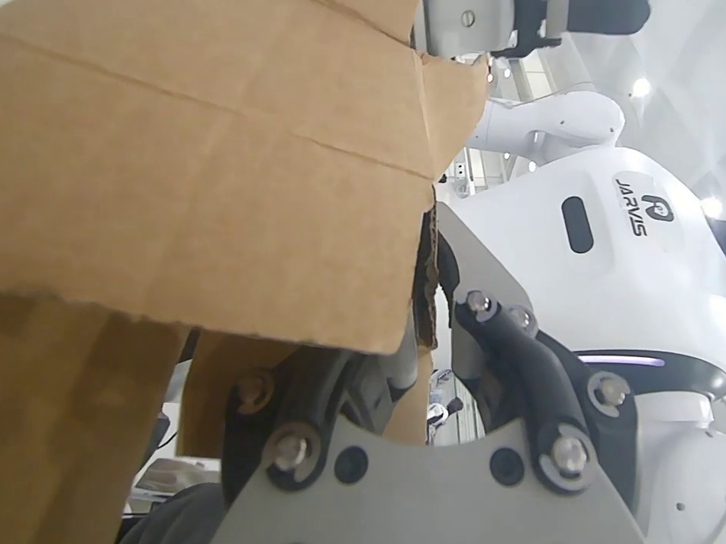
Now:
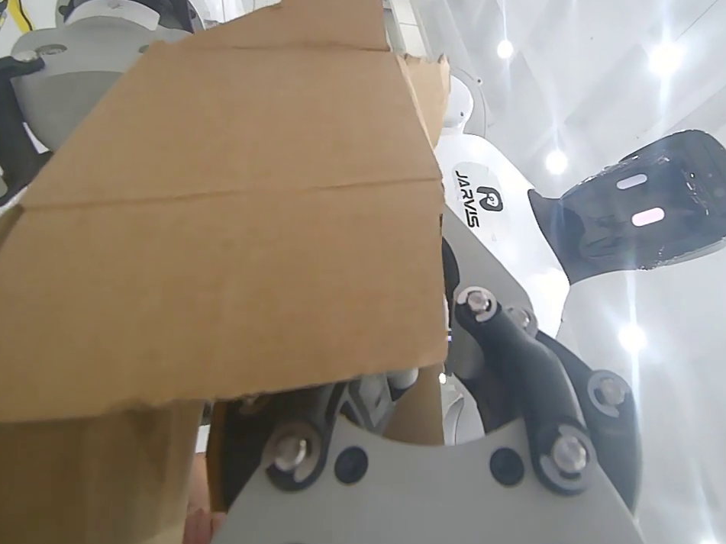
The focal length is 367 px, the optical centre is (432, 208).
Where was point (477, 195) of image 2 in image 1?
[642, 203]
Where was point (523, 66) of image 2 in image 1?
[664, 104]
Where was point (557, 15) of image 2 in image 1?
[703, 46]
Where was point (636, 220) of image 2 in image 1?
out of view
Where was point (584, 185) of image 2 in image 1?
out of view
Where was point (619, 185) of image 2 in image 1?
out of view
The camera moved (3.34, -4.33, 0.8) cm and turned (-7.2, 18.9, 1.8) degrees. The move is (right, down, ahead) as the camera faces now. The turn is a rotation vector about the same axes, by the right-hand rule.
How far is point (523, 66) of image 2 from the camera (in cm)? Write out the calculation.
In image 1: (664, 104)
Lens distortion: small
Corrected for the turn = (664, 104) rotated by (7.2, -18.9, -1.8) degrees = (522, 65)
Disparity in x = 522 - 523 = -1 px, too small to triangulate
Estimated depth ≈ 497.2 cm
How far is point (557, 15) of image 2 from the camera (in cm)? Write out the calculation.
In image 1: (703, 46)
Lens distortion: too large to triangulate
Estimated depth ≈ 449.1 cm
